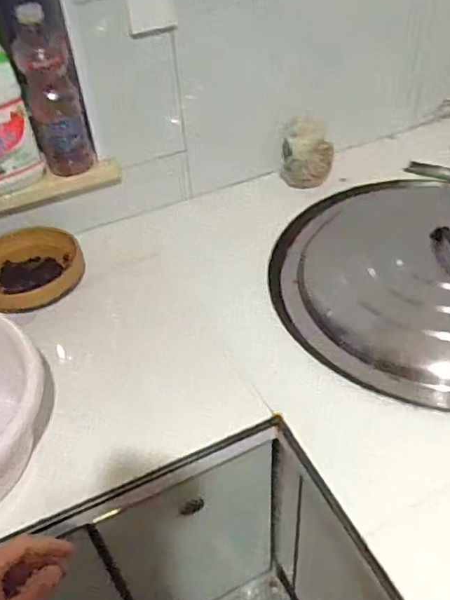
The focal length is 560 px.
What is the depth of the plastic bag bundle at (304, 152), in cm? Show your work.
Opposite edges: (305, 116), (305, 189)
Actual span ≈ 16.2 cm
Apparent span = 189 − 116 = 73 px
Distance = focal length × actual span ÷ apparent span = 560 × 16.2 ÷ 73 = 124.3 cm
